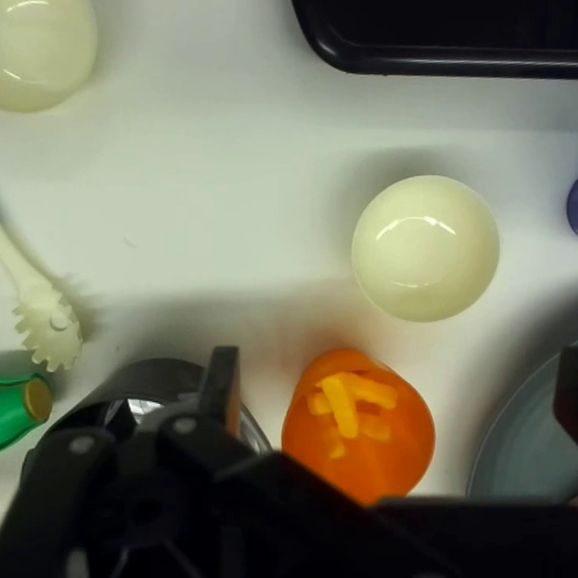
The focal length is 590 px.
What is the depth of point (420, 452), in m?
0.299
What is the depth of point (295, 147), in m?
0.344
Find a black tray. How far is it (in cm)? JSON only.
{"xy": [511, 64], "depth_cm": 30.5}
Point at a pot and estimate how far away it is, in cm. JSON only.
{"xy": [150, 376], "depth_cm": 32.1}
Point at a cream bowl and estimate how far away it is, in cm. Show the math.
Position in the image: (425, 249)
Endpoints: (351, 248), (499, 248)
Apparent size = 499 − 351 = 148 px
Physical size ≈ 8.0 cm
Depth = focal length × physical size / apparent size = 590 × 8.0 / 148 = 31.9 cm
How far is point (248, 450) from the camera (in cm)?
10.7
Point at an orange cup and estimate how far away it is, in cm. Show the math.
Position in the image: (387, 466)
Endpoints: (296, 384), (426, 470)
Apparent size = √((426 − 296)² + (470 − 384)²) = 156 px
Physical size ≈ 8.0 cm
Depth = focal length × physical size / apparent size = 590 × 8.0 / 156 = 30.3 cm
